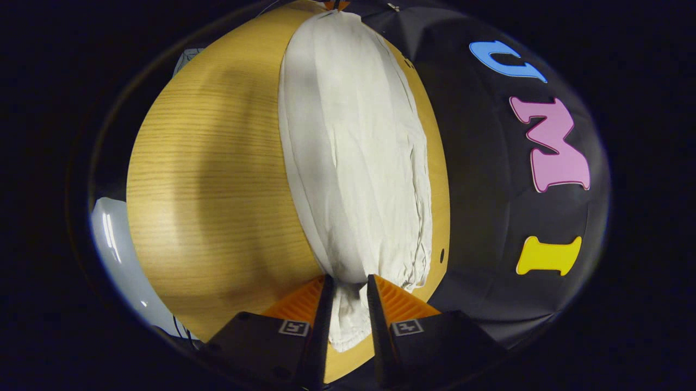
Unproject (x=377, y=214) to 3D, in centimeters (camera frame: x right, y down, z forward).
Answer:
(3.2, 1.8, 19.4)

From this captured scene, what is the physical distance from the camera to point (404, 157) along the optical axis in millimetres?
270

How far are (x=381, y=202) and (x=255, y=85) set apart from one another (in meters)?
0.191

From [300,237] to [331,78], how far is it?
0.183 meters

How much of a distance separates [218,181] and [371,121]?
185 mm

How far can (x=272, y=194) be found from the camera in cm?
11.2

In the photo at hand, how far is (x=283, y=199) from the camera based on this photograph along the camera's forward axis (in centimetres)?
11.9

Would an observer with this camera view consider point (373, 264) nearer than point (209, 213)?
No

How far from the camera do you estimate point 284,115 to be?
114 millimetres

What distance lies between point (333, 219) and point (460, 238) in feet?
2.115

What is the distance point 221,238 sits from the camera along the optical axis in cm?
8.4

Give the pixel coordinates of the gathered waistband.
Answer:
[348, 320]

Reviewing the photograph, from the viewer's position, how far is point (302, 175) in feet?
0.410

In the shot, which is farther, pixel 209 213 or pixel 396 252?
pixel 396 252

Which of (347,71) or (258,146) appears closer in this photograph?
(258,146)

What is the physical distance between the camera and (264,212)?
0.354 feet

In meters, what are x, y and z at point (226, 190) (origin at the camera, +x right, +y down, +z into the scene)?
(-0.076, -0.006, 0.089)

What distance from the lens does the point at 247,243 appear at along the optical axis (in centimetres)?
9.7
